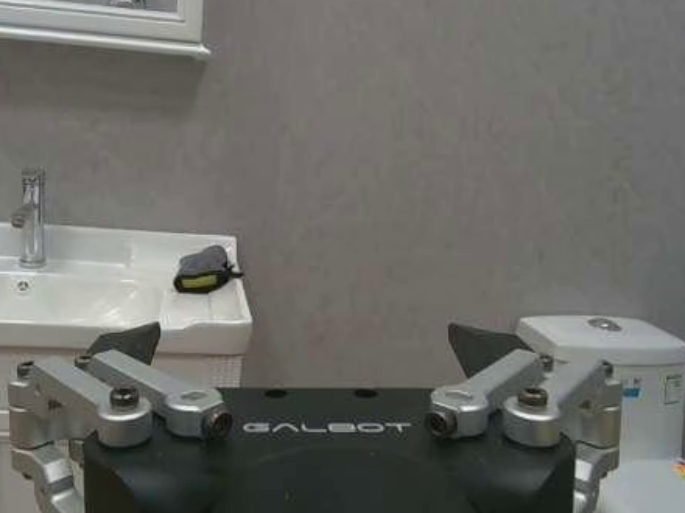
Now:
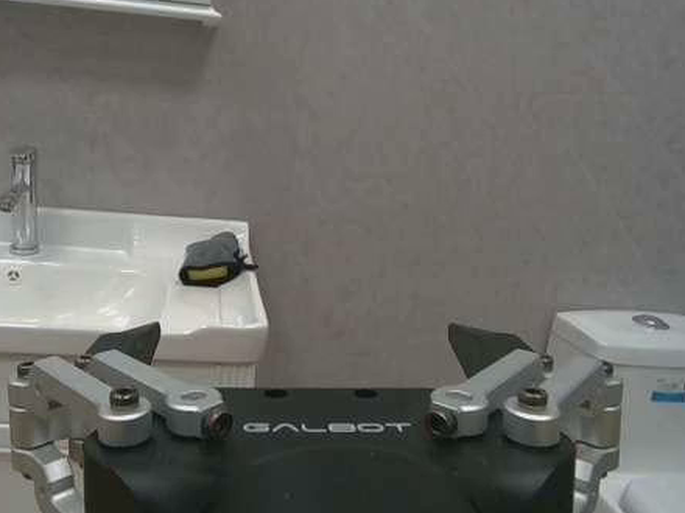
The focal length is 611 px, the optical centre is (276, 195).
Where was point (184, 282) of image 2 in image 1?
[178, 289]
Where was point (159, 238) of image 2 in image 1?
[155, 251]
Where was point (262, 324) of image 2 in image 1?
[248, 320]
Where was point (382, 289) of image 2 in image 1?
[359, 297]
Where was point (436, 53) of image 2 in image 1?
[404, 83]
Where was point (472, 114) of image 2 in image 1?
[437, 137]
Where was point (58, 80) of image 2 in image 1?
[63, 109]
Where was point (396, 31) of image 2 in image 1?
[367, 64]
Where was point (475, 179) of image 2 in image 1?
[442, 196]
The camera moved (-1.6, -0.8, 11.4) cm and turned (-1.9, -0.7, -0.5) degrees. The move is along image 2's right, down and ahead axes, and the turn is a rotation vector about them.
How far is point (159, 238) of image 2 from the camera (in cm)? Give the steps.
In image 1: (155, 251)
Lens distortion: small
Corrected for the turn = (155, 251) rotated by (1.9, 0.7, 0.5) degrees = (163, 229)
Disparity in y = 229 - 238 = -9 px, too small to triangulate
Depth by eye ≈ 106.5 cm
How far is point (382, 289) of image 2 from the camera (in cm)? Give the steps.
In image 1: (359, 297)
Lens distortion: small
Corrected for the turn = (359, 297) rotated by (1.9, 0.7, 0.5) degrees = (365, 277)
Disparity in x = 365 - 382 = -17 px
Pixels from centre = 365 - 276 = 89 px
Depth = (focal length × move right - pixels from centre × move ahead) / disparity = (611 × (-1.6) - 89 × 11.4) / (-17) = (-977.6 - 1014.6) / (-17) = -1992.2 / (-17) = 117.2 cm
